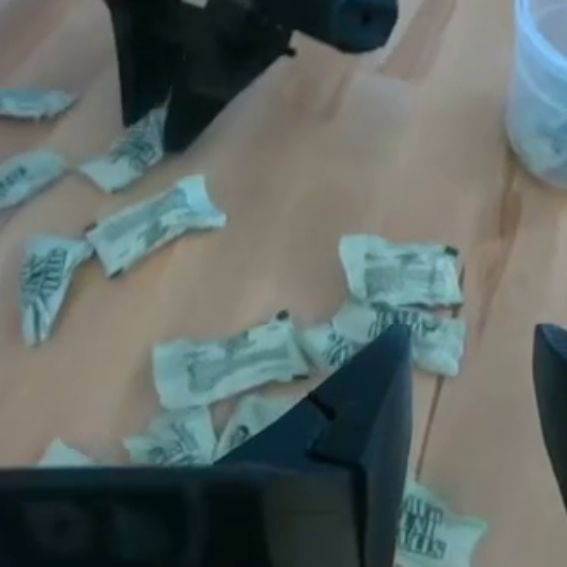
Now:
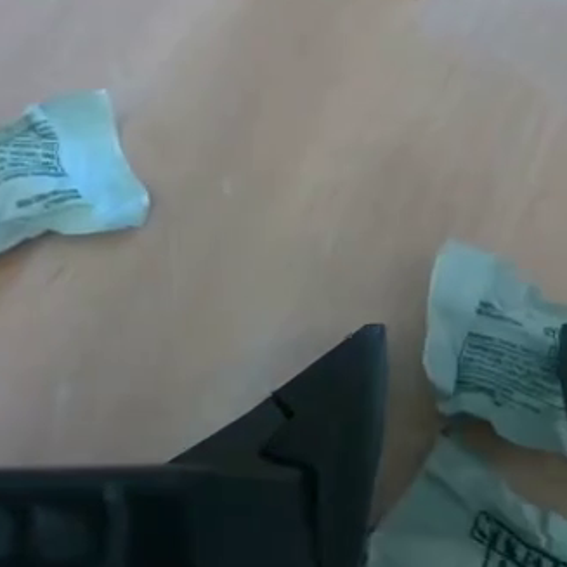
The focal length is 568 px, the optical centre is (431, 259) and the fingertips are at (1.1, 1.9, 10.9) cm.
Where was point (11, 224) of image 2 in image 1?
[174, 226]
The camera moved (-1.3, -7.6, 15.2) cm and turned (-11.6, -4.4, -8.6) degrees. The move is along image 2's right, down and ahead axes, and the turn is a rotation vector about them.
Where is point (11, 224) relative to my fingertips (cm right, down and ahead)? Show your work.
Same point in image 1: (174, 226)
Lens distortion: small
Without the rotation = (174, 226) rotated by (11.6, 4.4, 8.6) degrees = (232, 75)
Disparity in x = 232 - 11 = 221 px
Pixels from centre = 232 - 431 = -199 px
Depth = (focal length × move right - pixels from centre × move ahead) / disparity = (568 × (-1.3) - (-199) × 15.2) / 221 = (-738.4 - (-3024.8)) / 221 = 2286.4 / 221 = 10.3 cm
Right of the camera = (x - centre x) × depth / focal length = (11 - 431) × 10.3 / 568 = -7.6 cm
Down from the camera = (y - centre y) × depth / focal length = (224 - 259) × 10.3 / 568 = -0.6 cm
Offset = (right, down, depth) - fingertips = (-7.6, -0.6, 10.3) - (1.1, 1.9, 10.9) = (-8.7, -2.5, -0.6) cm
Is that point where the fingertips would close? no
